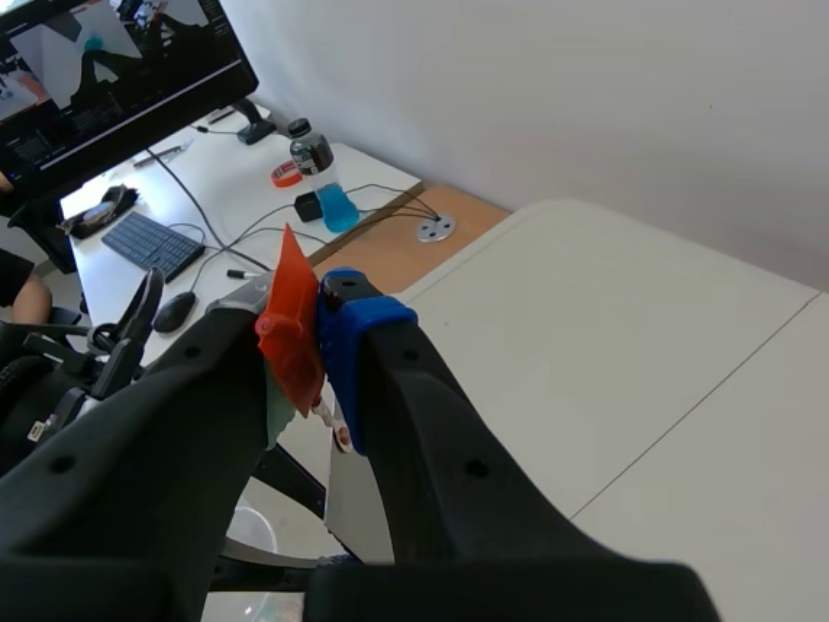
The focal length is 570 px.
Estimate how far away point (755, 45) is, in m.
0.49
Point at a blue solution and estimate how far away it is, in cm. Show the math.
Position in the image: (341, 215)
Edge pixels: (326, 186), (347, 229)
Apparent size = sqrt((347 - 326)^2 + (229 - 186)^2) = 48 px
True size ≈ 9.2 cm
Depth = focal length * true size / apparent size = 570 * 9.2 / 48 = 109.2 cm
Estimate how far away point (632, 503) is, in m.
0.36
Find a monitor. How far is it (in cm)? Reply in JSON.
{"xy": [90, 73], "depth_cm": 121.8}
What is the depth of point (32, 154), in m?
1.23
